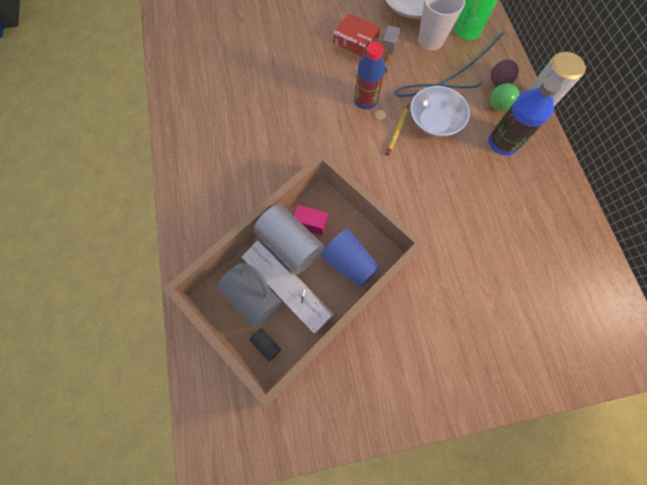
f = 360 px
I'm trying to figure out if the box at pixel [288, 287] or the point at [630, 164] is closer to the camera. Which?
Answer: It's the box at pixel [288, 287].
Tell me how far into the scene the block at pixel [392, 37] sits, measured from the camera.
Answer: I'd say 0.842 meters.
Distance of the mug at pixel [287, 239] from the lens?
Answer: Approximately 0.615 meters.
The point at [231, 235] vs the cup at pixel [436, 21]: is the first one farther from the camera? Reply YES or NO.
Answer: NO.
